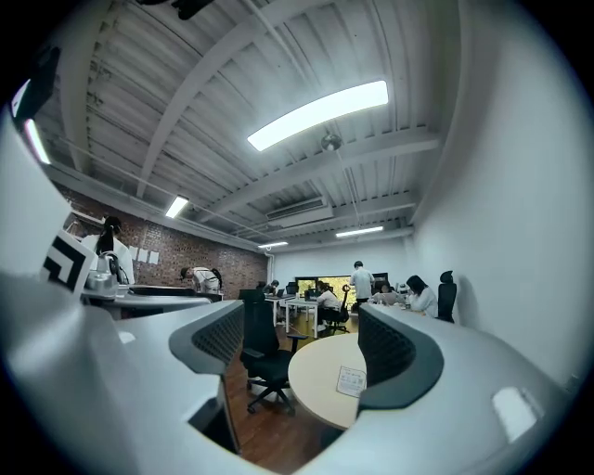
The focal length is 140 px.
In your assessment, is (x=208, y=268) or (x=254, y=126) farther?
(x=208, y=268)

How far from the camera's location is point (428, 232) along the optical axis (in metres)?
2.231

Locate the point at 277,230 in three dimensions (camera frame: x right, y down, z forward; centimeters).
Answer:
(-62.7, -14.8, 389.7)

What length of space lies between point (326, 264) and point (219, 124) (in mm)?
4591

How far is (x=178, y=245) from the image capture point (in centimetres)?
310.1

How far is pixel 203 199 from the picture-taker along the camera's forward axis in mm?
2828

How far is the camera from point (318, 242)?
452.8cm

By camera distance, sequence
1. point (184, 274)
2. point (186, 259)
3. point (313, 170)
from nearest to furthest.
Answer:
point (313, 170) < point (184, 274) < point (186, 259)

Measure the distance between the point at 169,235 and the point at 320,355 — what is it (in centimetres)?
424.5

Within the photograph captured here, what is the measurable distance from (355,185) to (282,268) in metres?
4.186

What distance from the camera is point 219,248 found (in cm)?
418.2

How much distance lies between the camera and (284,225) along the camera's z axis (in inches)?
139.05

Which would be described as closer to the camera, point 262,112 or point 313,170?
point 262,112

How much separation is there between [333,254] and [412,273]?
2.478 m

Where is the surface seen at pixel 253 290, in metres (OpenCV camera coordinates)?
(-0.532, 0.644, 1.537)

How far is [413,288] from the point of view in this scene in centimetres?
147.1

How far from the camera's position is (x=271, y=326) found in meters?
1.378

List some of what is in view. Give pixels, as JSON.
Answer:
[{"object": "table", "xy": [316, 379]}, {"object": "card stand", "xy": [352, 381]}]
